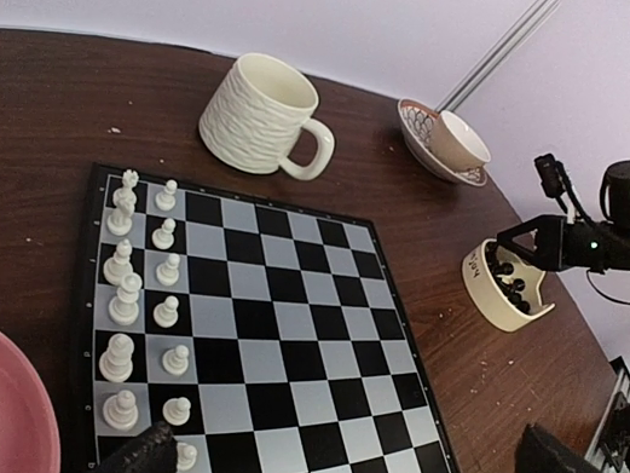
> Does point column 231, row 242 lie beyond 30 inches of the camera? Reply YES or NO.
NO.
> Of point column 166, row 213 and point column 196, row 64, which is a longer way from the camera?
Point column 196, row 64.
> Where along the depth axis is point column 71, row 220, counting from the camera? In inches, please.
10.4 inches.
